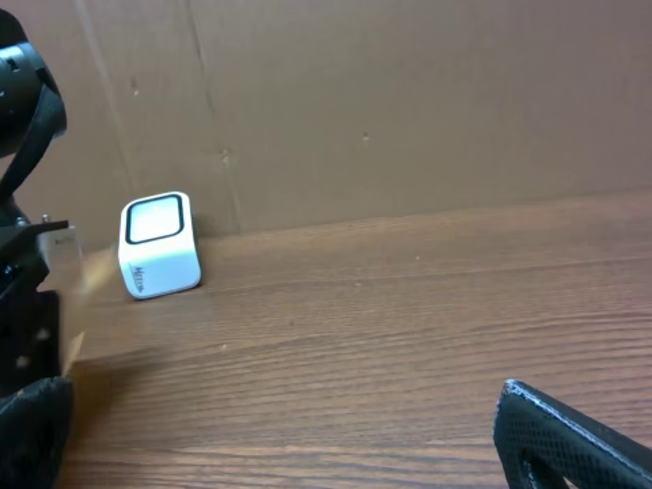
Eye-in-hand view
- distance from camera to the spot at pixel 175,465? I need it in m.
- 0.30 metres
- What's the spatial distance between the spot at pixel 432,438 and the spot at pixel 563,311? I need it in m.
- 0.18 metres
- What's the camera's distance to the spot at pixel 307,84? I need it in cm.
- 57 centimetres
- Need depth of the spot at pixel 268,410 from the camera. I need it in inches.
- 13 inches
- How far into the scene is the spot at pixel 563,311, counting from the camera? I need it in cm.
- 41 centimetres
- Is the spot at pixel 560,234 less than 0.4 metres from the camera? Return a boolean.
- false
